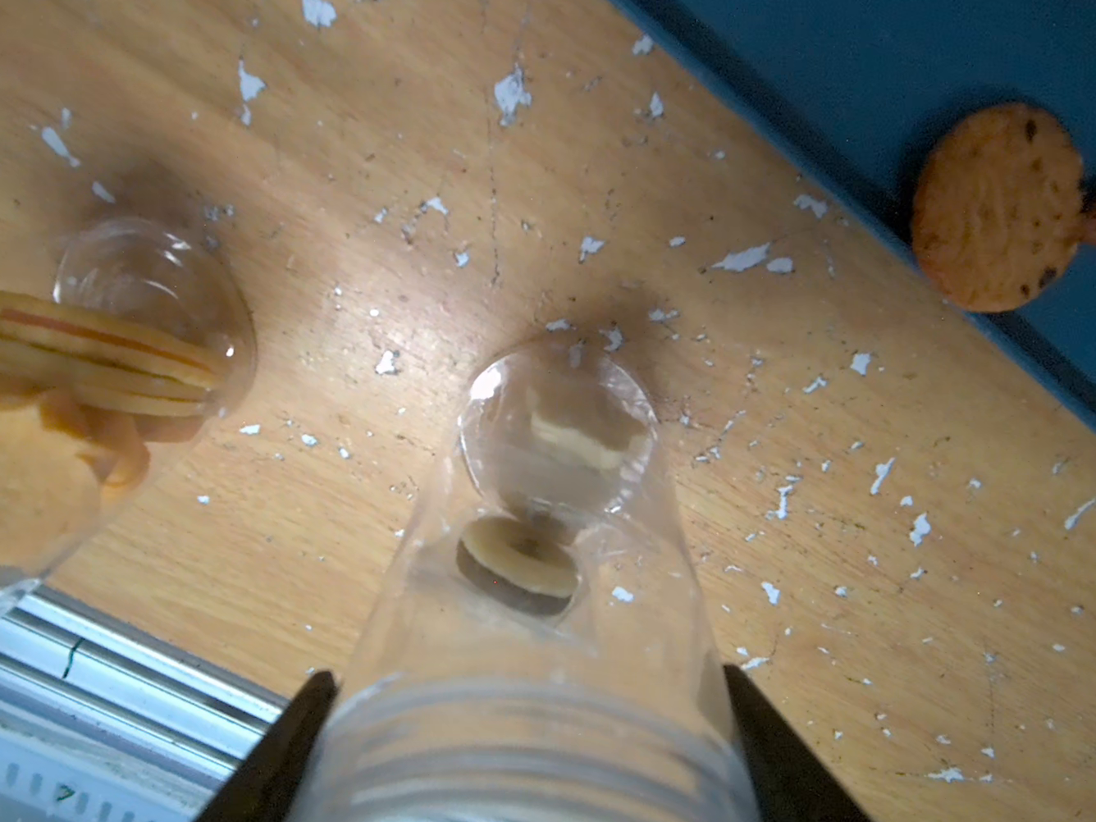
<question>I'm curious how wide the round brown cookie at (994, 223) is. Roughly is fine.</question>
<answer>The real width of the round brown cookie at (994, 223) is roughly 4 centimeters.</answer>
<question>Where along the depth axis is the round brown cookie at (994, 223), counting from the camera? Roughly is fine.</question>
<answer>From the viewpoint of this photo, the round brown cookie at (994, 223) is 12 centimeters away.</answer>
